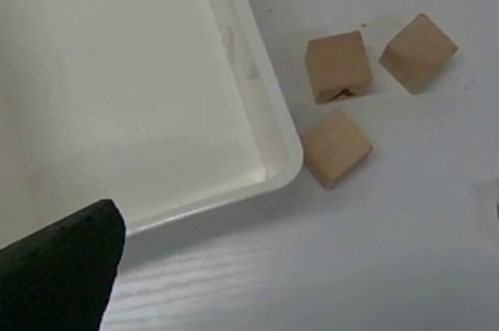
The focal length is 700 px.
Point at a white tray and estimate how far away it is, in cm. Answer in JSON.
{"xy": [93, 61], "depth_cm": 39.2}
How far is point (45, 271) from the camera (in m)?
0.115
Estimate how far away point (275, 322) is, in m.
0.375
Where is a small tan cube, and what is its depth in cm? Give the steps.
Location: (417, 52)
Endpoints: (396, 76), (441, 31)
Apparent size = √((441 − 396)² + (76 − 31)²) = 64 px
Real size ≈ 3.6 cm
Distance = focal length × real size / apparent size = 700 × 3.6 / 64 = 39.4 cm
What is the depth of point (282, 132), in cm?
30.7
